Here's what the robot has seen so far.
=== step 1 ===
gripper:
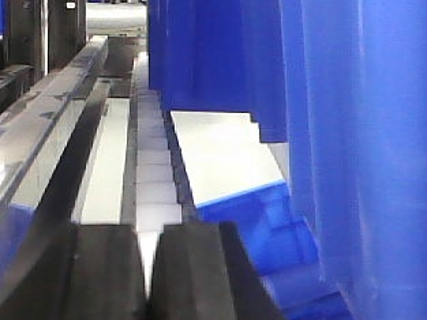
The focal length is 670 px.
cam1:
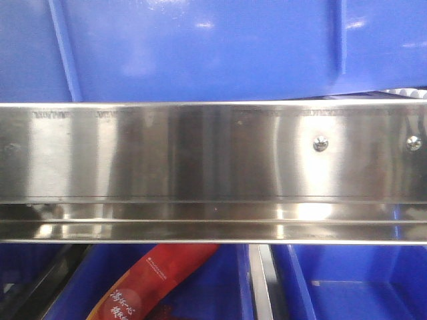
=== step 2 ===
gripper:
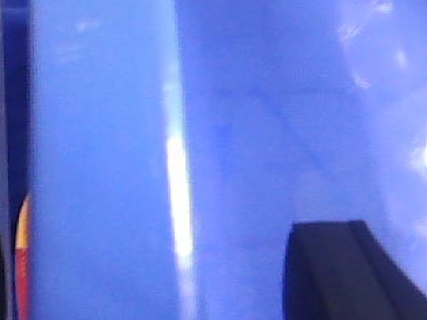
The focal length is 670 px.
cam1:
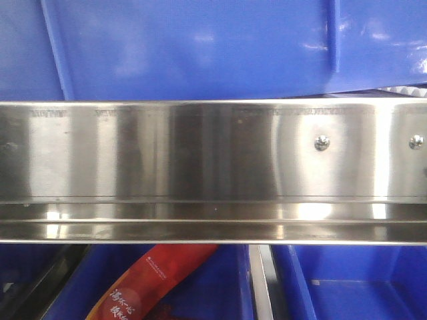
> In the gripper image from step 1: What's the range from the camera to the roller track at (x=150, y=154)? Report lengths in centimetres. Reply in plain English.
42.4 cm.
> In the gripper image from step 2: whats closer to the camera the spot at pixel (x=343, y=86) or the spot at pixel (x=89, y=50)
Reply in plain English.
The spot at pixel (x=89, y=50) is closer.
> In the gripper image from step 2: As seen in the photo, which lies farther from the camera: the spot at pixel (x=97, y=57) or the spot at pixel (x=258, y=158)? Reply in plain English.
It's the spot at pixel (x=258, y=158).
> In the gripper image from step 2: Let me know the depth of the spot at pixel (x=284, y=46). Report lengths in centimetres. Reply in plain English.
It's 29.2 cm away.
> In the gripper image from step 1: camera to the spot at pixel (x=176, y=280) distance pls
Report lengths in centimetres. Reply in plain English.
The depth is 9.6 cm.
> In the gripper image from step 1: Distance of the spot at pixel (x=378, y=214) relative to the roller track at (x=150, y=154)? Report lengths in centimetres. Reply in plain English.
Estimated: 23.1 cm.
